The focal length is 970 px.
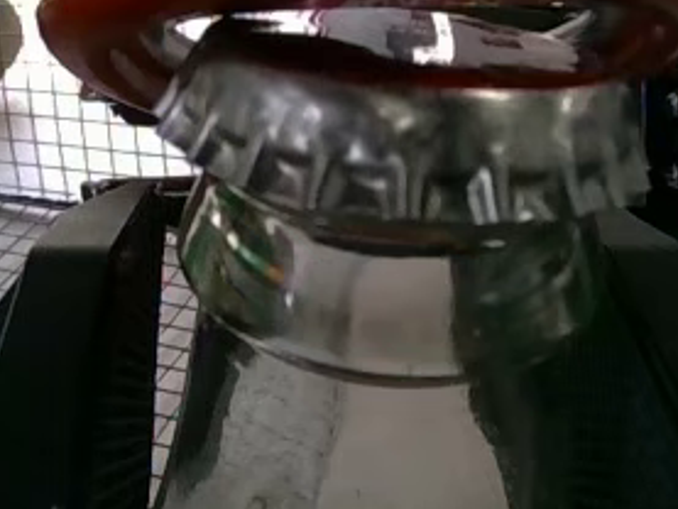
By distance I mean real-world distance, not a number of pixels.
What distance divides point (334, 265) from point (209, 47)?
19 mm

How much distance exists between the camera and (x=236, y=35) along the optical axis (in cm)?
6.8

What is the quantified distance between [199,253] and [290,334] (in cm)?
1.0

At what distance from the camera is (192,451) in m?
0.083

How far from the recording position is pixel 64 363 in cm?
7.0

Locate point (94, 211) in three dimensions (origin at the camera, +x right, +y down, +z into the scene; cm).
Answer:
(-2.3, -0.4, 8.9)

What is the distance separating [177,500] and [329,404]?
18 millimetres

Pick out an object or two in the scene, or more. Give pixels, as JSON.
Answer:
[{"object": "crimped cap", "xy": [405, 135]}]

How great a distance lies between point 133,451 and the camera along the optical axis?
0.265 ft

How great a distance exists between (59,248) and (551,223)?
4.0 cm

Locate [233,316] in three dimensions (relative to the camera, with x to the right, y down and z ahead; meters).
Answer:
(-0.008, 0.005, 0.077)

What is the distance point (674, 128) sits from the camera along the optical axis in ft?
0.504

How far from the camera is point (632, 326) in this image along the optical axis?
77 mm

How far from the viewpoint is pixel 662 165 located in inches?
6.10

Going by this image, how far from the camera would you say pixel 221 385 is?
8.1cm
